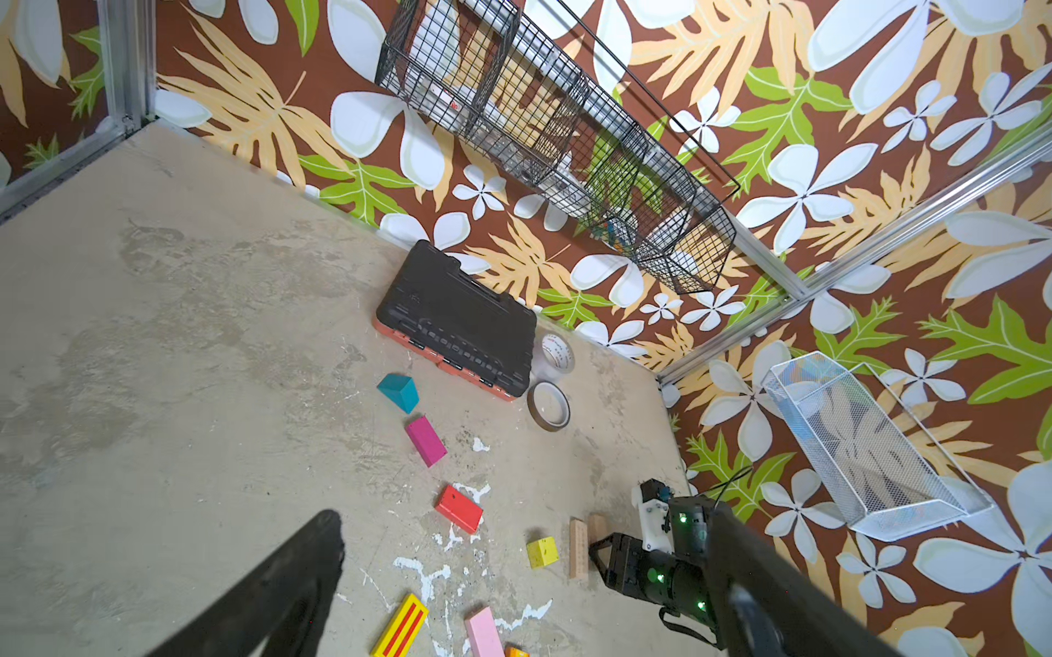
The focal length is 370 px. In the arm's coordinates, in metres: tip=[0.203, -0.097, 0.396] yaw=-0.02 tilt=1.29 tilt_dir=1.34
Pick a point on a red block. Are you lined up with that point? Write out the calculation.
Red block: pixel (455, 505)
Spot straight below the gripper: (257, 655)
Error right in the picture ≈ 0.164 m
Error up in the picture ≈ 0.143 m
Picture right, in the arm's axes = (cos(yaw), sin(yaw)) = (cos(-0.02), sin(-0.02)) = (1.000, -0.020)
Picture up, in the arm's axes = (-sin(yaw), cos(yaw)) = (0.020, 1.000)
Move = error right * picture right + error up * picture up = 0.164 * (1.000, -0.020) + 0.143 * (0.020, 1.000) = (0.167, 0.140) m
Target = tip + move = (0.203, -0.097) + (0.167, 0.140) = (0.370, 0.043) m
Length of the move = sqrt(0.167^2 + 0.140^2) = 0.218 m
Lined up (within 0.02 m)? 0.218 >= 0.02, so no
